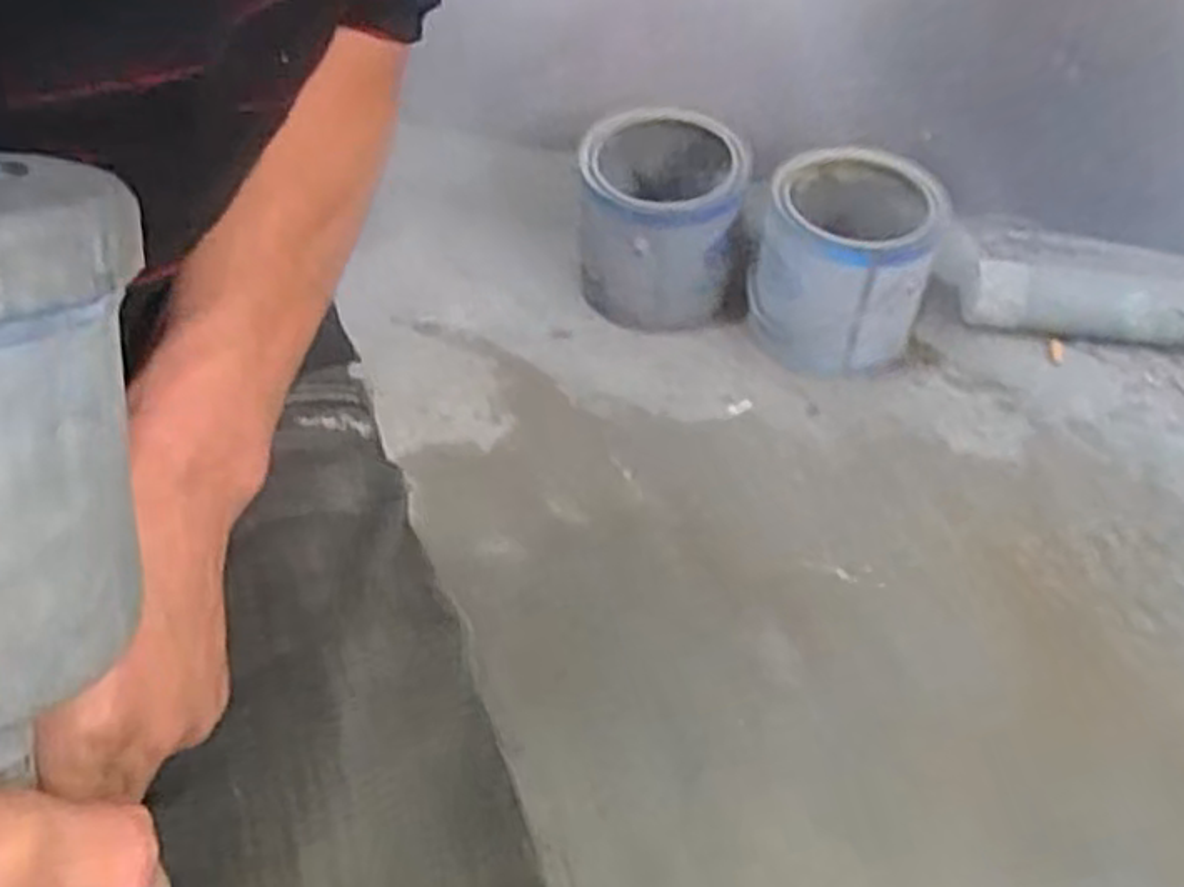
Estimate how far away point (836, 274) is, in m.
0.894
